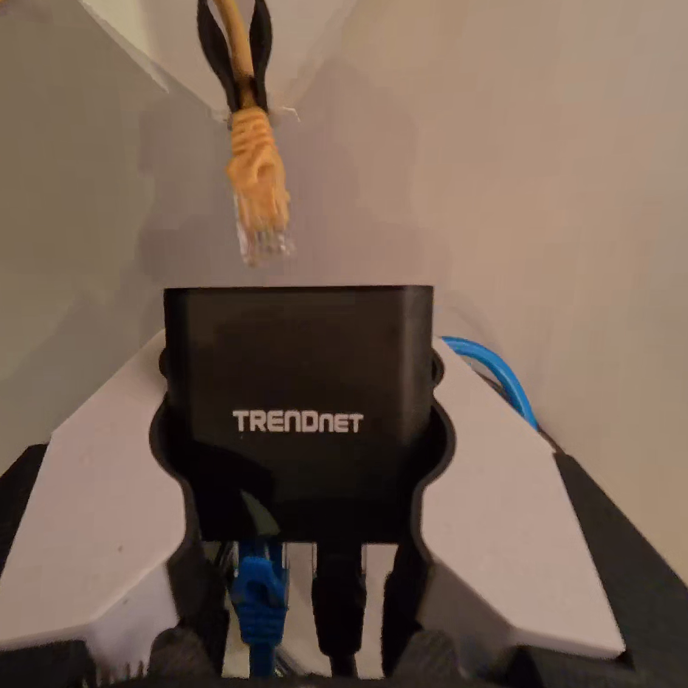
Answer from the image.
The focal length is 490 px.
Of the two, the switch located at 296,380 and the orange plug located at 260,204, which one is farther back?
the orange plug
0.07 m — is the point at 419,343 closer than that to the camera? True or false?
false
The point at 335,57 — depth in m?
0.215 m
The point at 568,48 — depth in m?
0.238 m
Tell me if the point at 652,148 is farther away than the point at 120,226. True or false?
true
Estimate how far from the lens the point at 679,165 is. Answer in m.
0.240 m
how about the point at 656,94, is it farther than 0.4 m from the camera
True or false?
false
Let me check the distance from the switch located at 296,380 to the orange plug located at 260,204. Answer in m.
0.046 m
